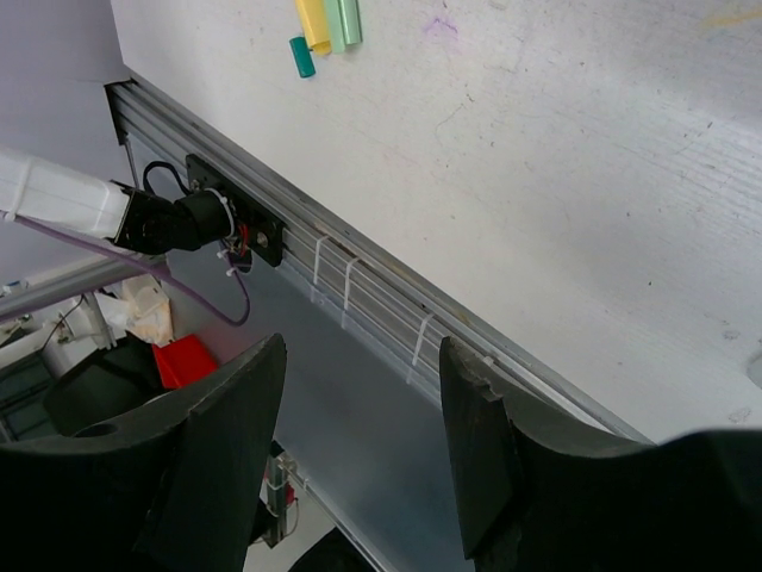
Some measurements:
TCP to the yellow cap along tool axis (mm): 289
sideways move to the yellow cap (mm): left 45
